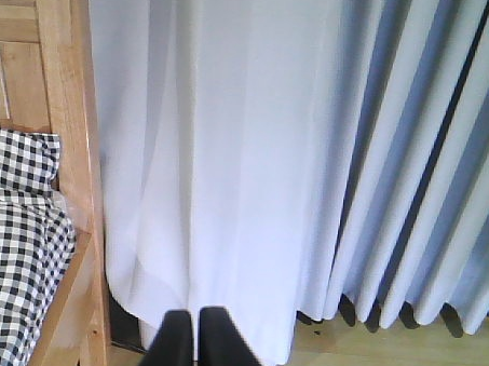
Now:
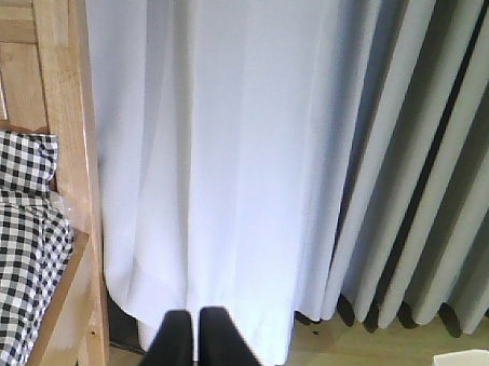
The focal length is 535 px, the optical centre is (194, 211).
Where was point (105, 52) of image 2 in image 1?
[107, 51]
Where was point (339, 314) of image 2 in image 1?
[341, 314]
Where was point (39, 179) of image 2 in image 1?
[41, 179]
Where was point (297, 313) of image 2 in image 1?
[299, 313]
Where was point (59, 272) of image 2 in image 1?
[61, 271]
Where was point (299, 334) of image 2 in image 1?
[301, 333]
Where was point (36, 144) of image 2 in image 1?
[38, 143]
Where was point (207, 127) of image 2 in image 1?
[210, 127]
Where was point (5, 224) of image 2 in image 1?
[8, 223]
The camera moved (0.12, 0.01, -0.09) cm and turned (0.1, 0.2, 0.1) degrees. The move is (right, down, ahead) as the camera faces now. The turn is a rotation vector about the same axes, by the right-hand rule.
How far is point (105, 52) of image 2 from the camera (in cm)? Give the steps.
In image 1: (107, 51)
Lens distortion: small
Corrected for the turn = (107, 51) rotated by (-0.1, -0.2, -0.1) degrees = (105, 52)
Shift in x = 105 - 105 = 0 px, too small to triangulate
Depth ~ 93.6 cm
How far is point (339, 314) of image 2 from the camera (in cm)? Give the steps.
In image 1: (341, 314)
Lens distortion: small
Corrected for the turn = (341, 314) rotated by (-0.1, -0.2, -0.1) degrees = (339, 315)
Shift in y = 315 - 314 = 1 px, too small to triangulate
Depth ~ 142.9 cm
